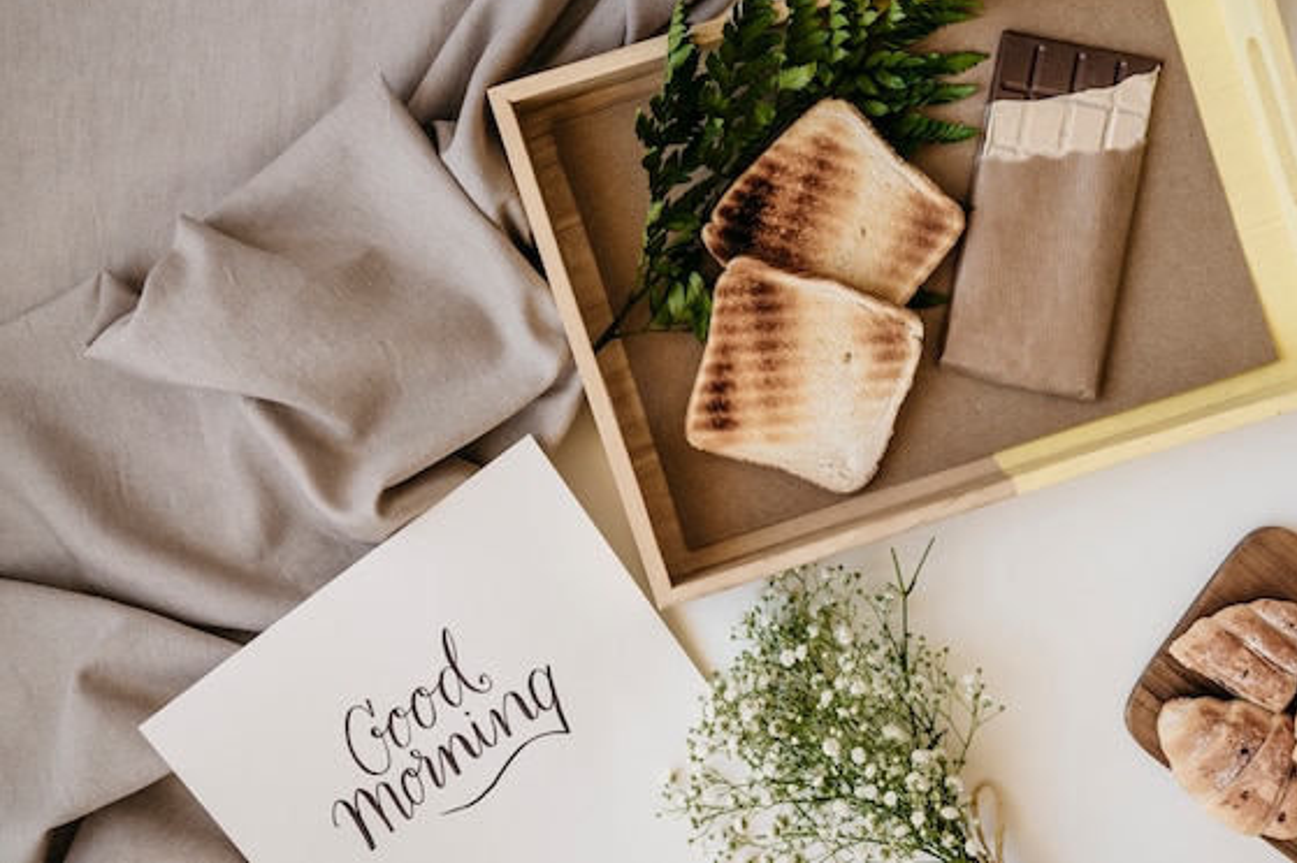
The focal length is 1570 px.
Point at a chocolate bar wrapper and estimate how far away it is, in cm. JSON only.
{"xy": [1042, 270], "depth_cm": 71.0}
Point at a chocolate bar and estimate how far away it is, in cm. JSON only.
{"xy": [1056, 68], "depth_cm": 70.9}
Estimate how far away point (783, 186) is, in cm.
70.1
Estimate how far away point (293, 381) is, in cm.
71.1
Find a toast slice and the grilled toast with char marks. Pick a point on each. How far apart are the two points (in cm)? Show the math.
Toast slice: pixel (838, 207), depth ≈ 70.6 cm
Grilled toast with char marks: pixel (801, 374), depth ≈ 70.5 cm
Difference in the image plane ≈ 7.7 cm
Depth difference = 70.6 - 70.5 = 0.1 cm
Total distance = sqrt(difference in the image plane^2 + depth difference^2) = sqrt(7.7^2 + 0.1^2) = 7.7 cm
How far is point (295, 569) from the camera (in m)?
0.737
